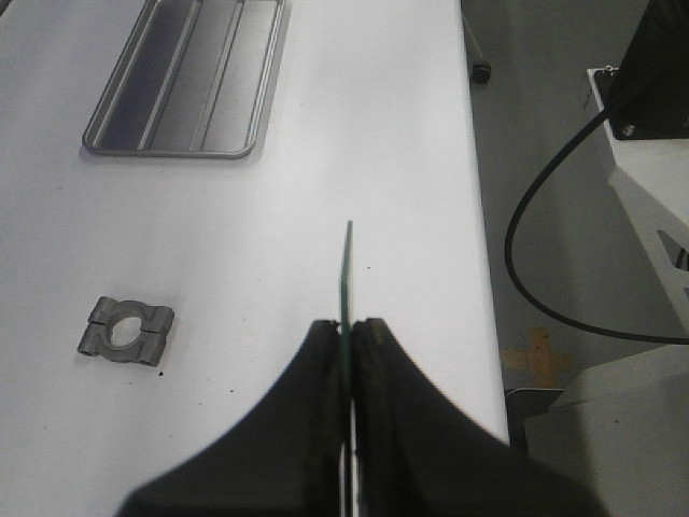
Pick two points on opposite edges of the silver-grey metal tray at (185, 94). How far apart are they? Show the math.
True span ≈ 14.5 cm
Edges: (111, 76), (268, 79)
Span in pixels = √((268 − 111)² + (79 − 76)²) = 157 px
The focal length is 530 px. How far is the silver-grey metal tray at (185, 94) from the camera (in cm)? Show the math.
Distance from the camera = focal length × true span ÷ span in pixels = 530 × 14.5 ÷ 157 = 48.9 cm
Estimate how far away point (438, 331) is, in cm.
34.7
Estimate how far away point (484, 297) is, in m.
0.36
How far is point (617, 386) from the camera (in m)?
0.71
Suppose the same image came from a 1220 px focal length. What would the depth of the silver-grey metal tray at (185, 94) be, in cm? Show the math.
Distance from the camera = focal length × true span ÷ span in pixels = 1220 × 14.5 ÷ 157 = 112.7 cm
